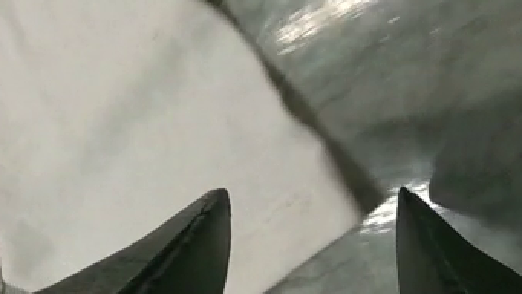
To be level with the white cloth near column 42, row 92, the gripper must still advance 0.081 metres.
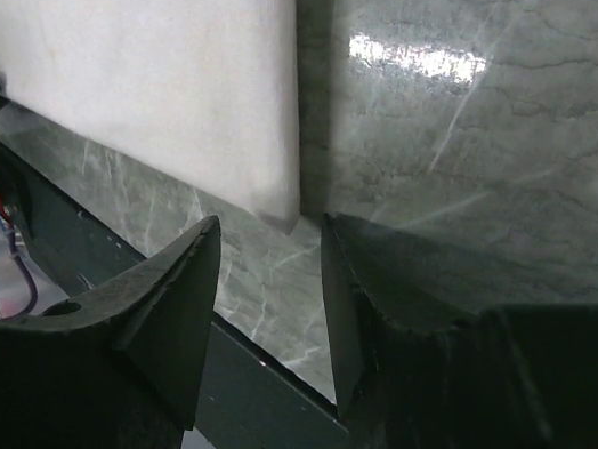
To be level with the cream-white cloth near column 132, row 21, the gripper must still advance 0.068 metres.
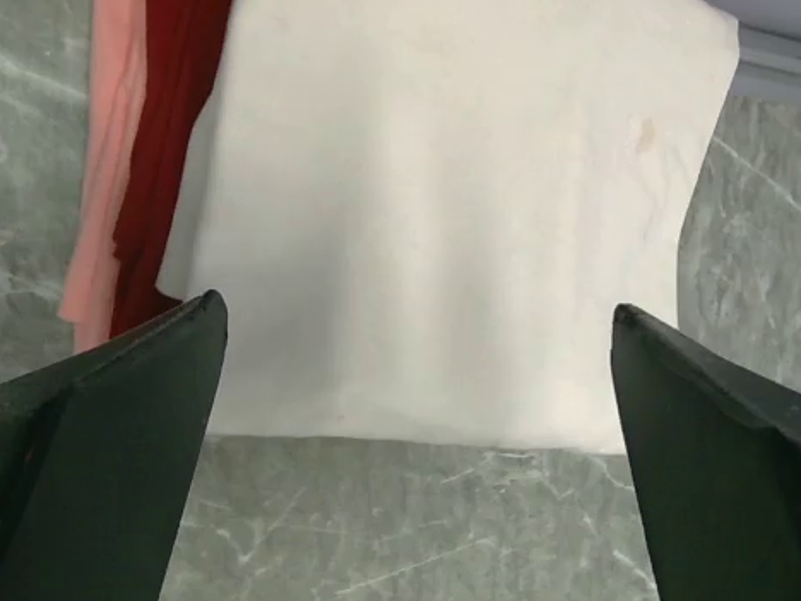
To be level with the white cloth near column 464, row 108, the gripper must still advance 0.126 metres.
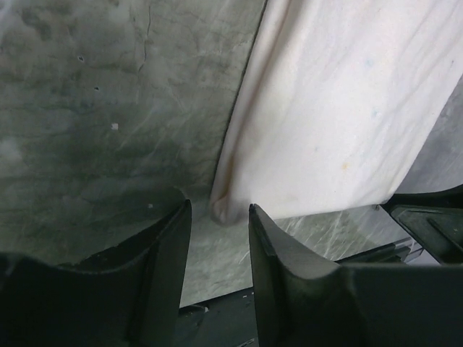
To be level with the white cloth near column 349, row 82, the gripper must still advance 0.066 metres.
